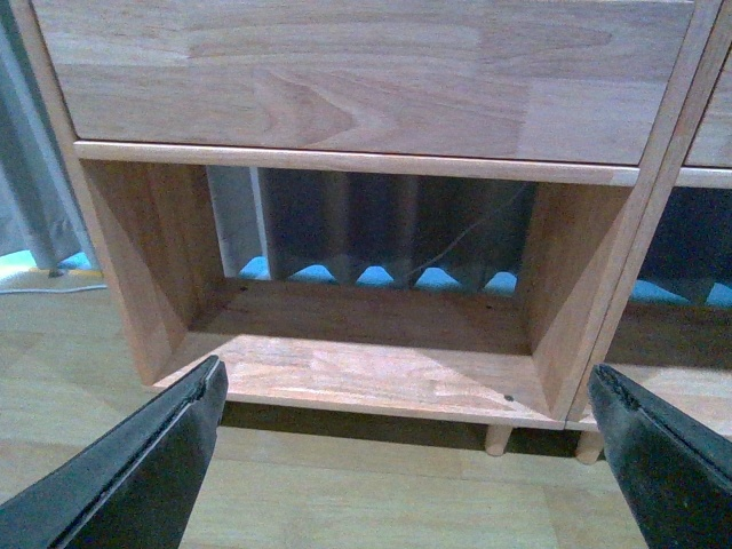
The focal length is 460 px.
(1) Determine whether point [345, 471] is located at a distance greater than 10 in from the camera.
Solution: Yes.
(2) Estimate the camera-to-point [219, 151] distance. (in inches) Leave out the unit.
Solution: 16.6
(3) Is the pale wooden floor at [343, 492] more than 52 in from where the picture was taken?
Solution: No.
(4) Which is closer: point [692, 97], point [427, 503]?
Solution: point [692, 97]
